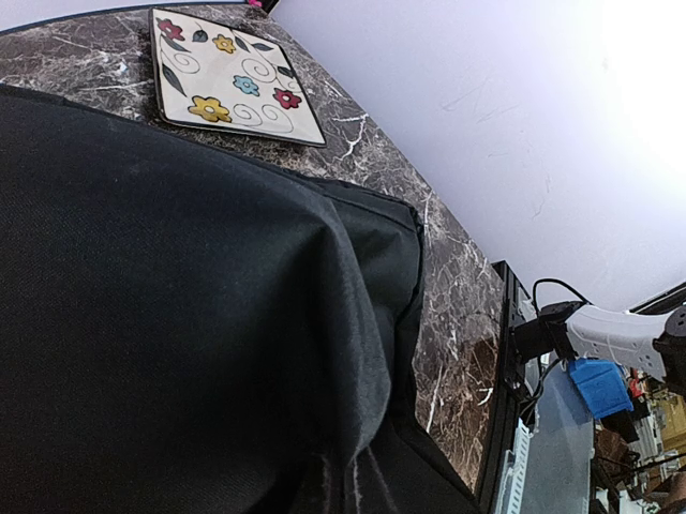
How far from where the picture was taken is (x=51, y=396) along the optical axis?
6.3cm

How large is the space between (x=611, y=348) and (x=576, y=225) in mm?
357

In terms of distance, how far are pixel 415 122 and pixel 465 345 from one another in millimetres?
417

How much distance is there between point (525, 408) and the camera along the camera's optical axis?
513mm

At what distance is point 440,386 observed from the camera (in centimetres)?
39.5

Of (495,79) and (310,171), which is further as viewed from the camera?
(495,79)

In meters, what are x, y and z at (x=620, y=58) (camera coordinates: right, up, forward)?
(0.493, 0.344, 0.432)

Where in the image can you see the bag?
(204,268)

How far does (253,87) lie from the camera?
1.333 feet

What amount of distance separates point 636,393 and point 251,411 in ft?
3.437

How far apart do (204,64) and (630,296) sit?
90.9 cm

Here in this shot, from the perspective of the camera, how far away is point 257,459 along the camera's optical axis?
0.090m

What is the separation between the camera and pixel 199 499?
0.076 m

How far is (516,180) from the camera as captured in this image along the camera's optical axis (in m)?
0.632

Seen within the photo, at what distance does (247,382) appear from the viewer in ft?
0.320

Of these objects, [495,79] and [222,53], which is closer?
[222,53]

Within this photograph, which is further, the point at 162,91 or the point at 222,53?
the point at 222,53

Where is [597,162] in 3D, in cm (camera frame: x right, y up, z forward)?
(48.9, 17.8, 54.5)
